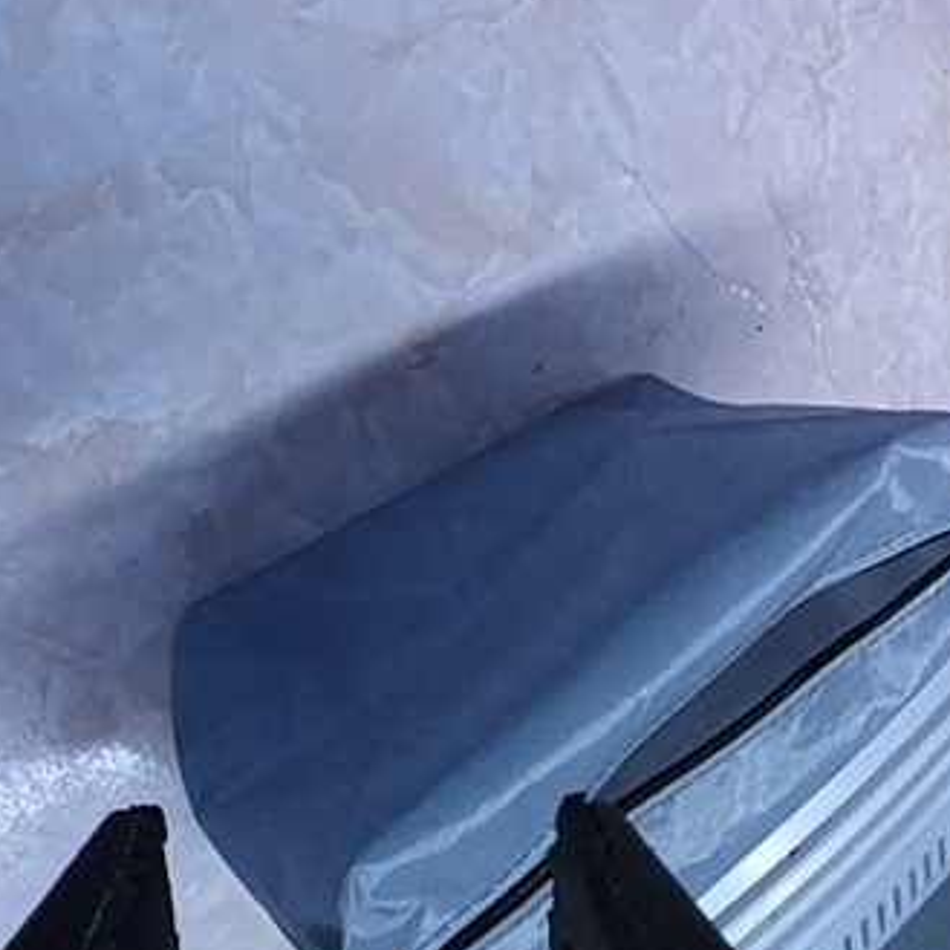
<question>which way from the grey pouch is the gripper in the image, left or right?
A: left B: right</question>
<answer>A</answer>
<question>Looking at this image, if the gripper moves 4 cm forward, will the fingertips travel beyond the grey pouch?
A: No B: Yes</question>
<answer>A</answer>
